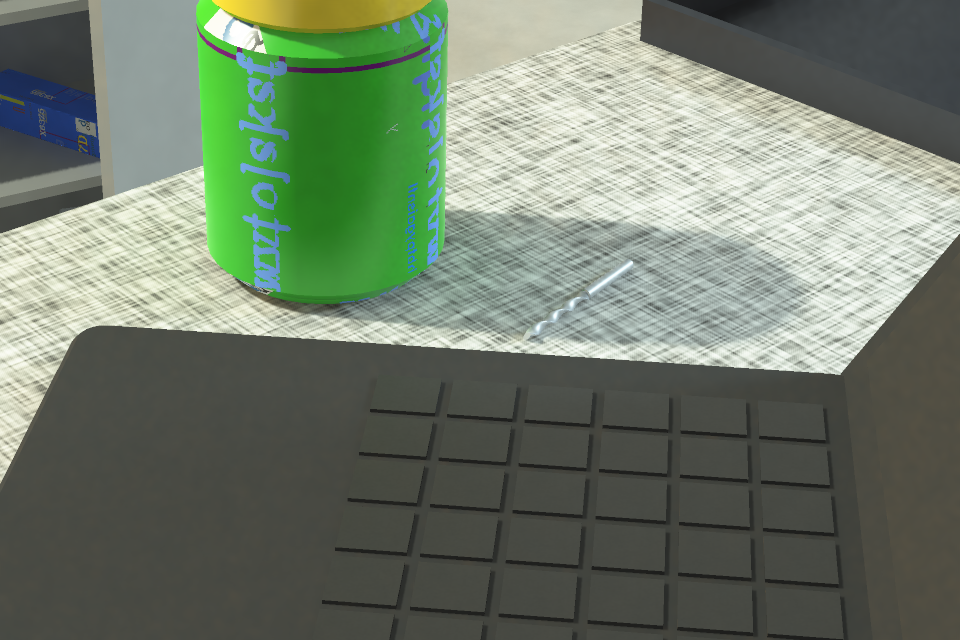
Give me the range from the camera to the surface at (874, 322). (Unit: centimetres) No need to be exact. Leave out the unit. 59
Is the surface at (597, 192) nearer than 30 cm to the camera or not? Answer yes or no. no
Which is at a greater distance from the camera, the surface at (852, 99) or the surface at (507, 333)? surface at (852, 99)
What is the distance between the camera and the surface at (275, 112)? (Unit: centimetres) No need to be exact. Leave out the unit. 55
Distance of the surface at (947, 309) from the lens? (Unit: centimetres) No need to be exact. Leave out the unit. 50
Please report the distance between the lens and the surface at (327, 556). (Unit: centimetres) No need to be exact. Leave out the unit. 47
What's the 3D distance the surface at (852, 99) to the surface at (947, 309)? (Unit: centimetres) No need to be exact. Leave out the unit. 21
